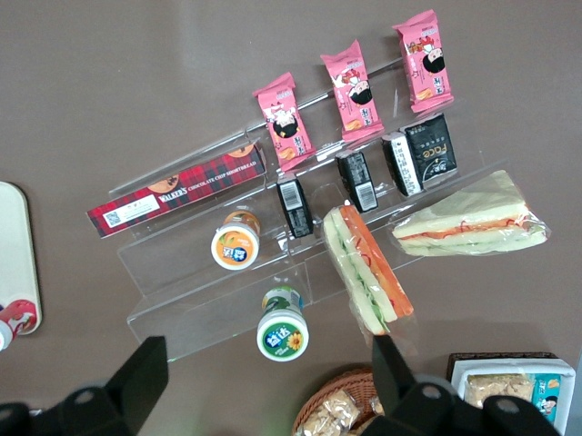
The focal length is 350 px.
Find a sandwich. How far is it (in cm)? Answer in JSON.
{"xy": [486, 218], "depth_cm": 34.4}
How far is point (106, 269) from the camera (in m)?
0.59
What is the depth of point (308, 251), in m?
0.57
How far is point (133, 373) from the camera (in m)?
0.11
